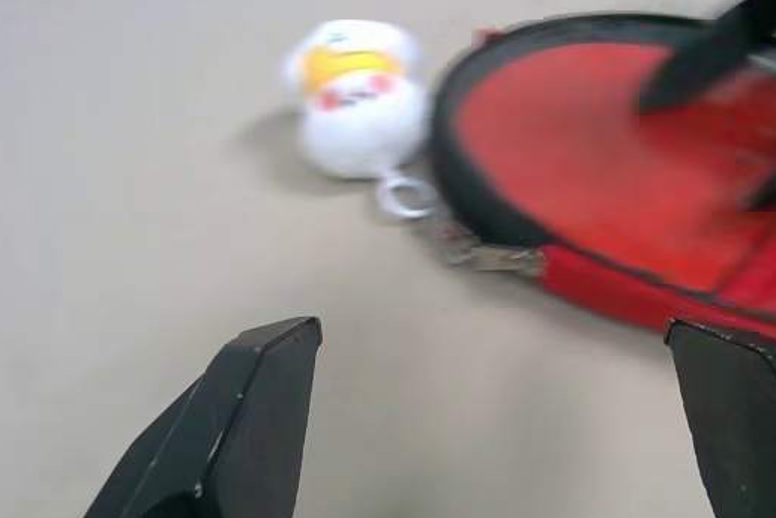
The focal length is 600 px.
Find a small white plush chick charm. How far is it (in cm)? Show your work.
Position in the image: (348, 74)
Edge pixels: (300, 133), (429, 109)
Size in the image = sqrt((429 - 300)**2 + (133 - 109)**2) = 131 px
Real size ~ 4.9 cm
Distance from the camera = focal length * real size / size in the image = 600 * 4.9 / 131 = 22.4 cm
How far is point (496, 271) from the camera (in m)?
0.202
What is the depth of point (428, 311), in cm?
19.1
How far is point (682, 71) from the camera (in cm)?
23.1
